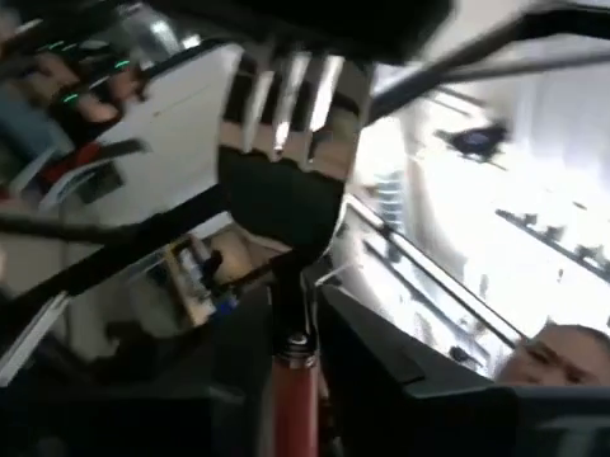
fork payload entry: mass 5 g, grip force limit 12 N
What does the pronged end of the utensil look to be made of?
It looks like shiny metal.

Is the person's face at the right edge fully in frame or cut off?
cut off

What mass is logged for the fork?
The fork's logged mass is 5 g.

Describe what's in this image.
A fork with a red handle is up close in front of the camera, with dark gripper parts around it and a blurry, tilted, cluttered room behind, where part of a person's face shows at the lower right.

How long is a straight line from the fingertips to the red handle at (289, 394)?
around 0.9 inches

